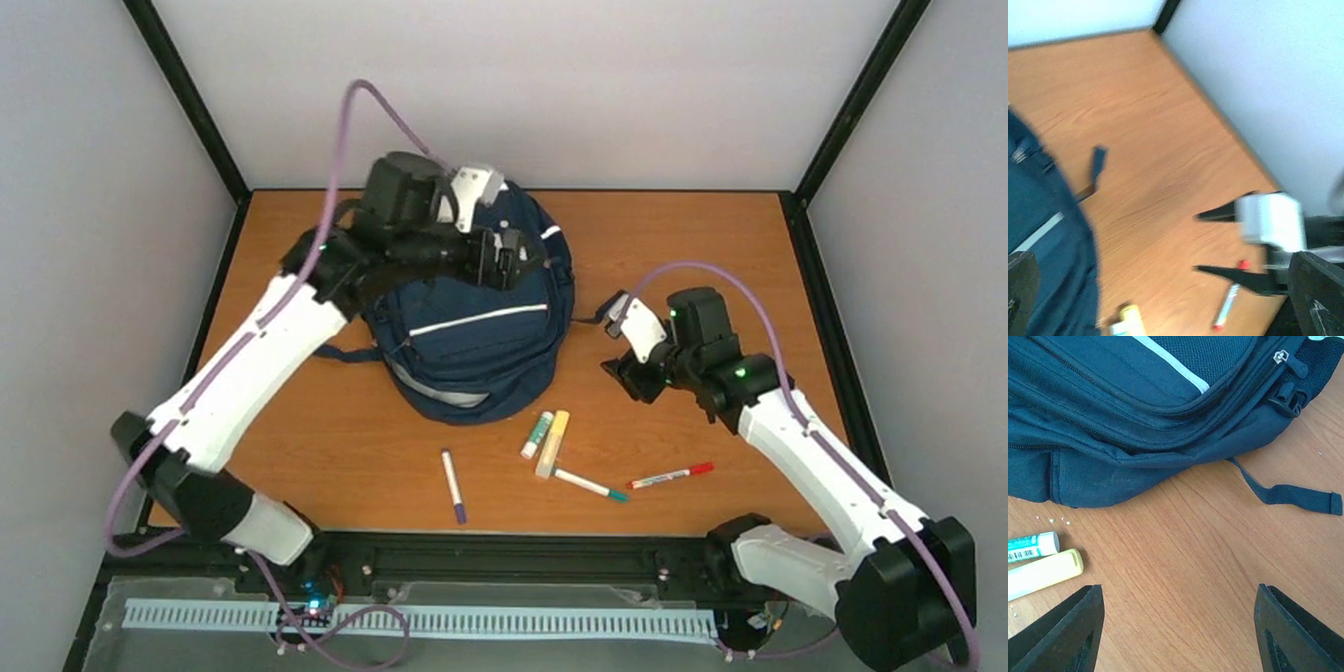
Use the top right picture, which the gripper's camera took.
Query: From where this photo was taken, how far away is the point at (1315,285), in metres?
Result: Estimated at 0.081 metres.
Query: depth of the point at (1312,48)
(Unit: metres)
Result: Somewhere near 0.596 metres.
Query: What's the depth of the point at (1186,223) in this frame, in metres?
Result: I'd say 0.537 metres.
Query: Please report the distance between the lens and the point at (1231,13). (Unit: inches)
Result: Roughly 26.5 inches.
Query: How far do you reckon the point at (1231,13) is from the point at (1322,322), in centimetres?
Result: Around 73.3 centimetres, point to point.
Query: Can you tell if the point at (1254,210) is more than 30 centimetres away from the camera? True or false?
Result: false
